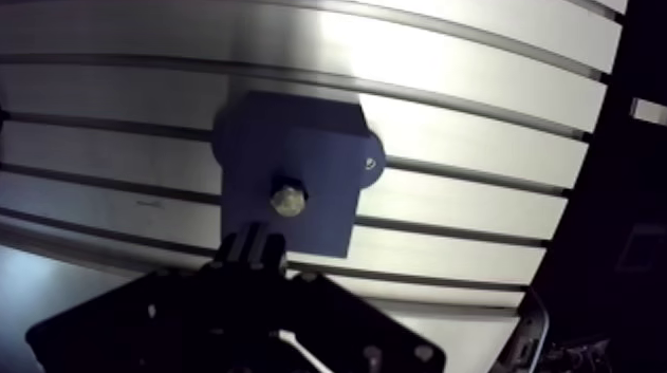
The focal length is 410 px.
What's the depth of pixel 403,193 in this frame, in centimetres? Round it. I'd estimate 29 centimetres.
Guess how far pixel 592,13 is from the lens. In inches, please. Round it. Looks like 9 inches.
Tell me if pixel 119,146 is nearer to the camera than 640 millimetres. yes
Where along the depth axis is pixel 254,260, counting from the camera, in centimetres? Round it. The depth is 14 centimetres.
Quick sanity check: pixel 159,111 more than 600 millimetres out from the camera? no
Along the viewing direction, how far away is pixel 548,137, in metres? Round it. Somewhere near 0.27 metres.
